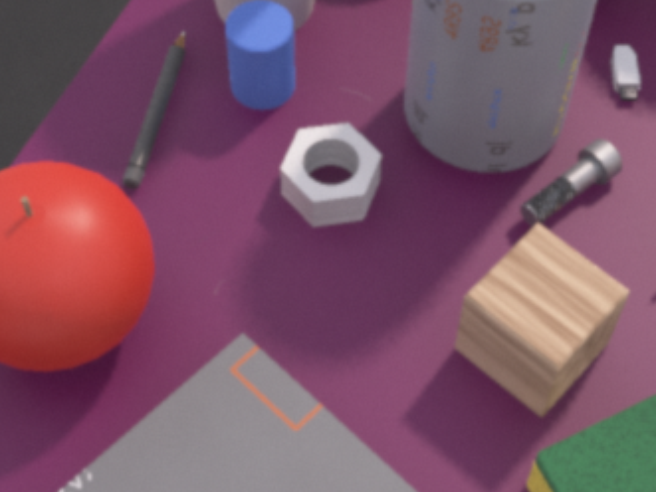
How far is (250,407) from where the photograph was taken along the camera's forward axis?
0.520 m

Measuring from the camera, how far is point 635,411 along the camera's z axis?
19.55 inches

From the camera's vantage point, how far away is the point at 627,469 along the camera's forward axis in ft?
1.590

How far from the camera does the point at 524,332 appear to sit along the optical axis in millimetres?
496

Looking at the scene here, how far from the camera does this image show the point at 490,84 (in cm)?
52.9

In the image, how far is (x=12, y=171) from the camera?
19.94 inches

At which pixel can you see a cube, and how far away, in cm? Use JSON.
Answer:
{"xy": [540, 318], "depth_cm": 49.9}

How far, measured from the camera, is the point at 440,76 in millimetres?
541

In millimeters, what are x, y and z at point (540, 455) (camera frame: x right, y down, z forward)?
(80, 79, 488)

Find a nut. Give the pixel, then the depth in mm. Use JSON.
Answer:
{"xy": [329, 151], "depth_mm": 583}

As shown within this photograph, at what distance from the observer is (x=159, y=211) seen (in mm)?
579

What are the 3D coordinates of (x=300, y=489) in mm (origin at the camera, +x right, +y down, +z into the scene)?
(-10, 93, 503)
